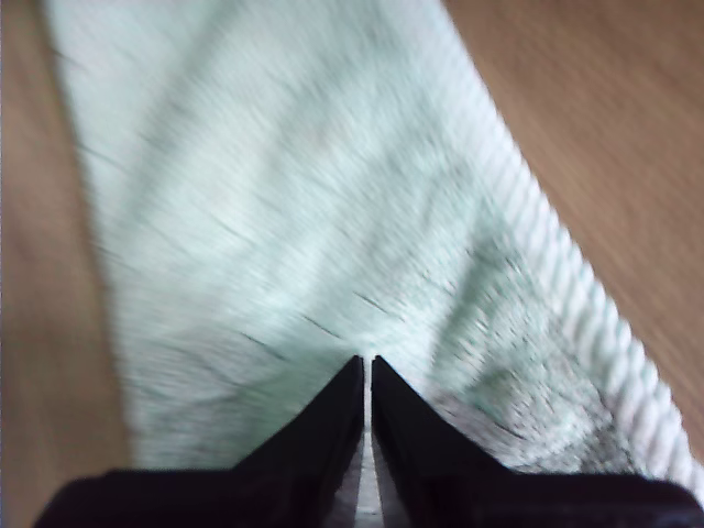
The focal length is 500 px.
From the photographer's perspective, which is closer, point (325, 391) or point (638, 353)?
point (325, 391)

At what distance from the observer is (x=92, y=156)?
0.623ft

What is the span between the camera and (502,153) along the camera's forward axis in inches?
6.28

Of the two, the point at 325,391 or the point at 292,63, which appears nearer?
the point at 325,391

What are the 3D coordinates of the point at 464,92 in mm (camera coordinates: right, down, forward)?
(35, -58, 168)

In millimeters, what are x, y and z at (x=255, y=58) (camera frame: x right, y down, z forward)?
(-39, -78, 188)

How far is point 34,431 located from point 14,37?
0.593 ft

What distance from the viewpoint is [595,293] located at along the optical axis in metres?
0.143

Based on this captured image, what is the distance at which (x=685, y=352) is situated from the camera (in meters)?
0.138

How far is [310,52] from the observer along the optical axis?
18.4cm

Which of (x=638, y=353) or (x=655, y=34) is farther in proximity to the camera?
(x=655, y=34)

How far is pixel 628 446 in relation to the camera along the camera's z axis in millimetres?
130

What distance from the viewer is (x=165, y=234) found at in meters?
0.174

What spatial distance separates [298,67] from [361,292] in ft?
0.290

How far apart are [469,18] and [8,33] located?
21.2 centimetres

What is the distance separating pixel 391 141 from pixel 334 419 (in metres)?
0.103

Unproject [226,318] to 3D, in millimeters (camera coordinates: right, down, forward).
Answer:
(-43, 17, 162)

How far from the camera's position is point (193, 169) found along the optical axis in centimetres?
17.9

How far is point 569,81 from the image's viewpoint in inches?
6.67

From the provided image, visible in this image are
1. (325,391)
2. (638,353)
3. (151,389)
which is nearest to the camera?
(325,391)

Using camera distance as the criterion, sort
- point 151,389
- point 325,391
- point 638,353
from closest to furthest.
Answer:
point 325,391
point 638,353
point 151,389

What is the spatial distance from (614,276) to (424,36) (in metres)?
0.103

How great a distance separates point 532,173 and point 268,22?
0.377 feet
